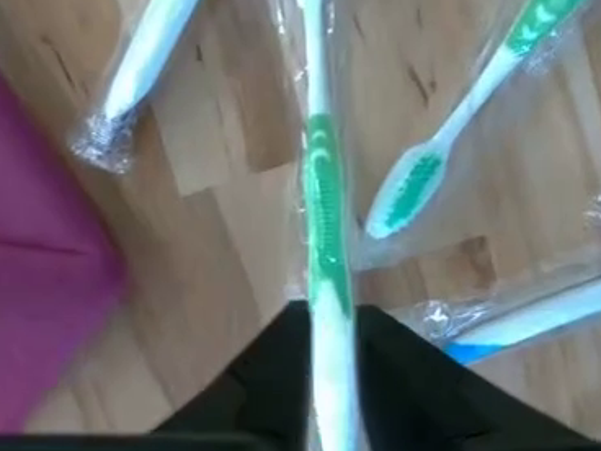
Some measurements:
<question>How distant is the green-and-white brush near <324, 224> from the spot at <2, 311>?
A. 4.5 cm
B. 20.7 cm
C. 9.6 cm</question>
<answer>C</answer>
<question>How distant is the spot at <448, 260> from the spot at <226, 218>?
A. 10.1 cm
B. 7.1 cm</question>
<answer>B</answer>
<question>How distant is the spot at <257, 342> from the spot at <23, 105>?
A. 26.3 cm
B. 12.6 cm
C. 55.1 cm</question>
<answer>B</answer>
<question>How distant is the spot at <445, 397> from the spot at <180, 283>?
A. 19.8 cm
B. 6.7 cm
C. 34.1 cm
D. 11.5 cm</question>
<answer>D</answer>
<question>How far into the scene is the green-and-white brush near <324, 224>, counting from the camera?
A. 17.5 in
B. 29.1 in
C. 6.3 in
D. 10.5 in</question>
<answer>C</answer>
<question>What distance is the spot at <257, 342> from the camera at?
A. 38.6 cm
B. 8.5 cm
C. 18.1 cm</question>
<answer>B</answer>
